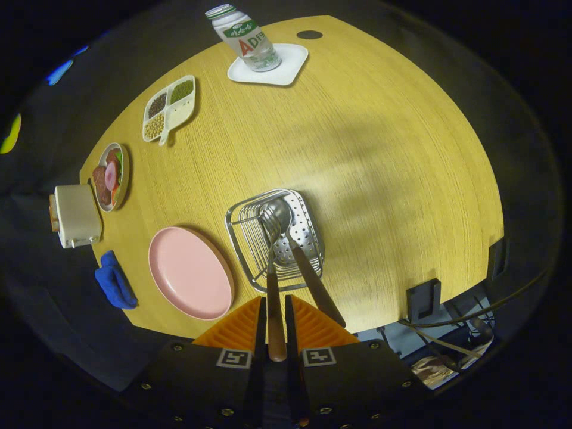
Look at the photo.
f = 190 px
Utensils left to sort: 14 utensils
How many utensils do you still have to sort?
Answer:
I still have 14 utensils to sort.
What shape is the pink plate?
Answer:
The pink plate is round, though it looks oval from this angle.
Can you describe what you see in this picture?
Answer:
I see a wooden-topped table holding a wire basket with utensils, a pink plate, a divided dish of small foods, a can on a white tray, a toaster and a blue cloth, with my gripper at the bottom edge.
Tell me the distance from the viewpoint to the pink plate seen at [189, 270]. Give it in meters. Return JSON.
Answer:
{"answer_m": 0.308}
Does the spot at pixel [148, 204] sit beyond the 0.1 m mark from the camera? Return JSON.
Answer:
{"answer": true}
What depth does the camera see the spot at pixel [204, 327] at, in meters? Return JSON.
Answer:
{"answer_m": 0.325}
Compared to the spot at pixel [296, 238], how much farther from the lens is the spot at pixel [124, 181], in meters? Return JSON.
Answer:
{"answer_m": 0.063}
